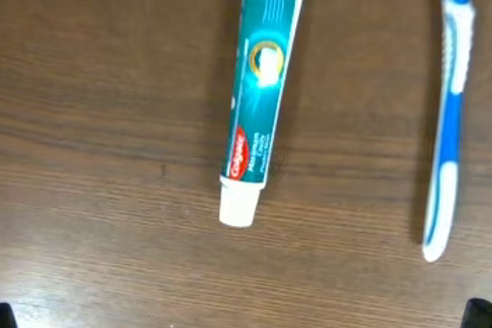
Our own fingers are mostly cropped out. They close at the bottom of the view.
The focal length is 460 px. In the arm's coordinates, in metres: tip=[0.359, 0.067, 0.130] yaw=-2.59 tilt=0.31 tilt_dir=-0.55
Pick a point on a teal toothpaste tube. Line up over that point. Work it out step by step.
Teal toothpaste tube: at (274, 23)
Where the gripper would land: (280, 184)
Error right in the image ≈ -0.004 m
Error up in the image ≈ 0.076 m
Image right, in the arm's axes = (cos(yaw), sin(yaw)) = (cos(-2.59), sin(-2.59)) = (-0.852, -0.524)
Image up, in the arm's axes = (-sin(yaw), cos(yaw)) = (0.524, -0.852)
Move = error right × image right + error up × image up = -0.004 × (-0.852, -0.524) + 0.076 × (0.524, -0.852) = (0.043, -0.063) m
Target = tip + move = (0.359, 0.067) + (0.043, -0.063) = (0.402, 0.004) m
Length of the move = √(0.043² + (-0.063)²) = 0.076 m
Already lined up (within 0.02 m)? 0.076 ≥ 0.02, so no
